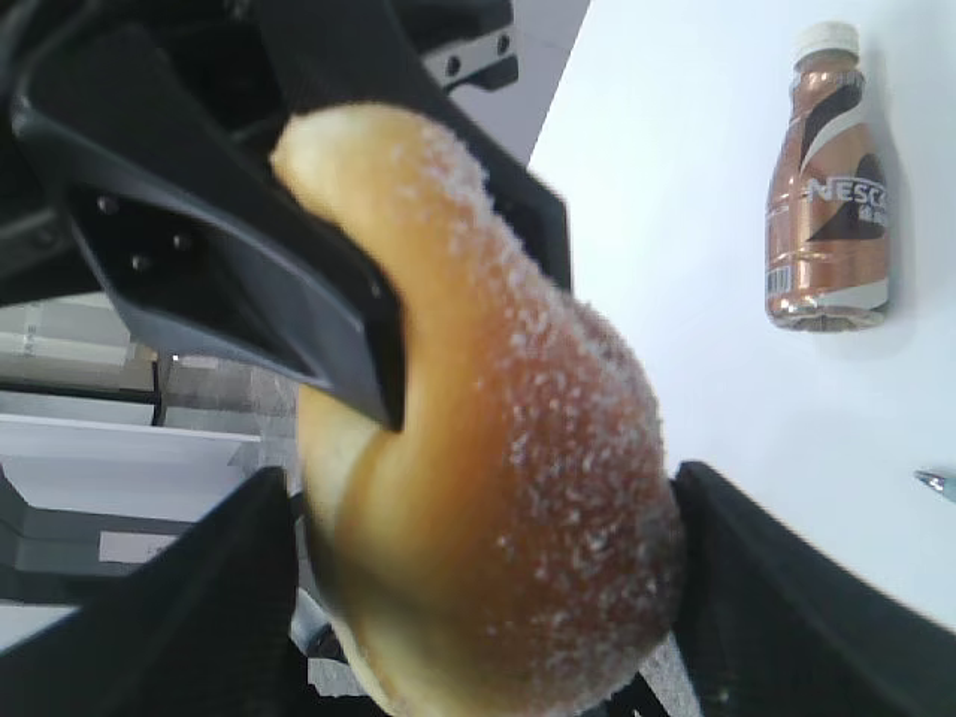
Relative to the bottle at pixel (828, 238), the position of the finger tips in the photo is lower.
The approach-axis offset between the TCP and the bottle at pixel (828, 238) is 25.1 cm.
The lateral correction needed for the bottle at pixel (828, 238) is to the right.
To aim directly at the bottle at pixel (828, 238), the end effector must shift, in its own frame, down.
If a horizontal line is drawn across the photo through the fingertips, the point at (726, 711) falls below it.
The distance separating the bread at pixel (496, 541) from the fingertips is 3.3 cm.
